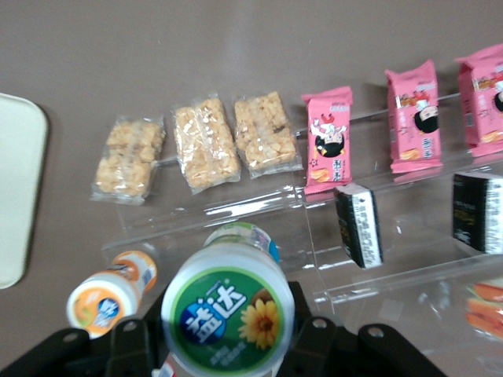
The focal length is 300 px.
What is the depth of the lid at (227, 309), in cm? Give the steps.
Real span ~ 5.3 cm
Endpoints: (161, 309), (294, 309)
Apparent span = 294 - 161 = 133 px
Depth = focal length * real span / apparent span = 300 * 5.3 / 133 = 12.0 cm
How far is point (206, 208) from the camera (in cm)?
41.8
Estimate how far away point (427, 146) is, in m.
0.35
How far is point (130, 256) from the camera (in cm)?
32.0
